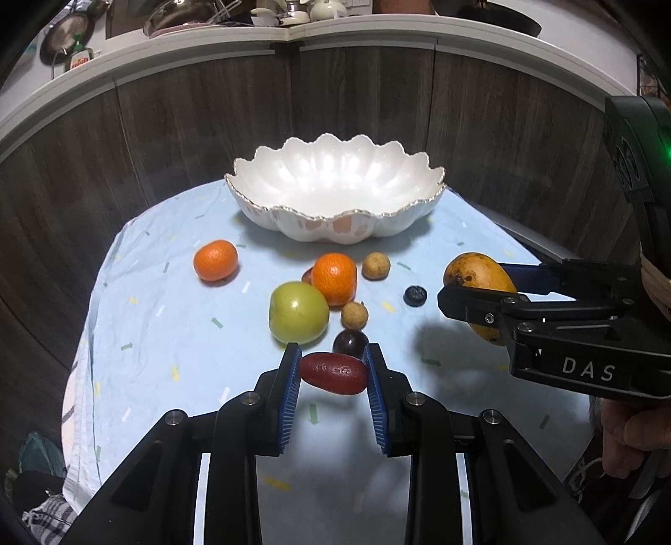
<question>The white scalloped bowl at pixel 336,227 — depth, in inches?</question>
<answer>About 8.9 inches</answer>
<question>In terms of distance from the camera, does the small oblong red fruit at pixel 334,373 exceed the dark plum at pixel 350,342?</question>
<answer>Nope</answer>
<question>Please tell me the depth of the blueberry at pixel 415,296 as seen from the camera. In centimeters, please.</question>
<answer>About 22.2 centimeters</answer>
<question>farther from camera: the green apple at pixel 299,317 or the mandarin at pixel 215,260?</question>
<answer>The mandarin</answer>
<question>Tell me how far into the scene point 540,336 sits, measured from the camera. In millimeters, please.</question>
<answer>About 61 millimeters</answer>
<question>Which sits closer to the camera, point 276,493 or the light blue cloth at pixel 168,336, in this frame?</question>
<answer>Point 276,493</answer>
